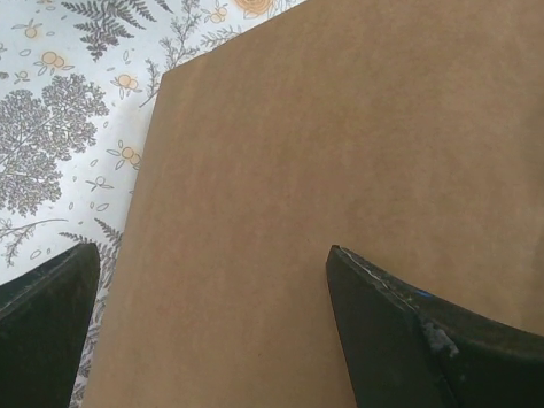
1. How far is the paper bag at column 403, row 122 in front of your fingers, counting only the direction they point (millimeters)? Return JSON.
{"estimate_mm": 35}
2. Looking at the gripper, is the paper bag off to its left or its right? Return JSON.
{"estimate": "right"}
